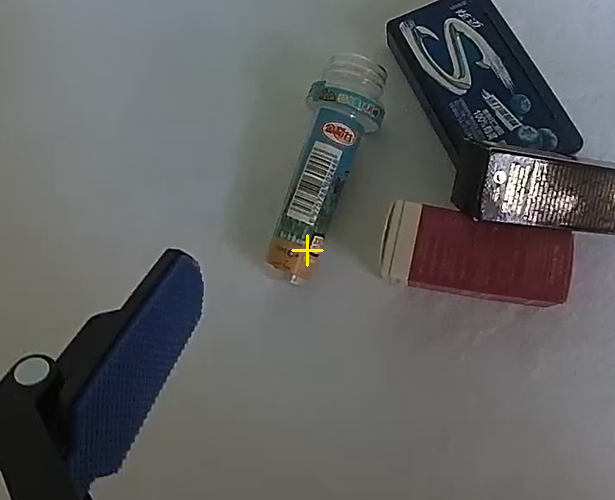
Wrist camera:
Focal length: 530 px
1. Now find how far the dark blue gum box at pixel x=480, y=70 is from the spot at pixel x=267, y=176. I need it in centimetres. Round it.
10
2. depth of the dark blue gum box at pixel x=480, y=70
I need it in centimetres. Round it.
21
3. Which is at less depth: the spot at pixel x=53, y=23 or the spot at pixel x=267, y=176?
spot at pixel x=267, y=176
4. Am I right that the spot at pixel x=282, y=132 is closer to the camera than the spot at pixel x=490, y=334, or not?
Nope.
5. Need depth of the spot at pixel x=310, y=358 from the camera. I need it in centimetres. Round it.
22
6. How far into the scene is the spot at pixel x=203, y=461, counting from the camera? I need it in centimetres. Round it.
22
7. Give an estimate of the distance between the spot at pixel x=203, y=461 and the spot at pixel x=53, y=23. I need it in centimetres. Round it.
25
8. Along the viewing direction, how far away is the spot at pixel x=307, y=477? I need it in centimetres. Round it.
21
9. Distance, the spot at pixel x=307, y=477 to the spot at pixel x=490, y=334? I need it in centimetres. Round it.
10
